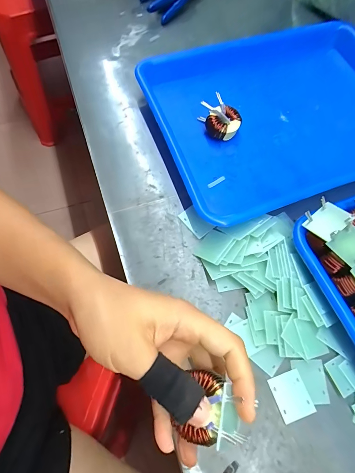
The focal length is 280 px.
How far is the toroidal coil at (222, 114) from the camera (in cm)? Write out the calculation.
Opposite edges: (202, 101), (229, 140)
Physical size ~ 5.8 cm
Apparent size = sqrt((229 - 202)**2 + (140 - 101)**2) = 47 px
Distance from the camera = focal length * physical size / apparent size = 280 * 5.8 / 47 = 34.6 cm
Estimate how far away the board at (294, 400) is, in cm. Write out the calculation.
Opposite edges: (282, 373), (301, 418)
Physical size ~ 4.2 cm
Apparent size = sqrt((301 - 282)**2 + (418 - 373)**2) = 49 px
Distance from the camera = focal length * physical size / apparent size = 280 * 4.2 / 49 = 24.0 cm
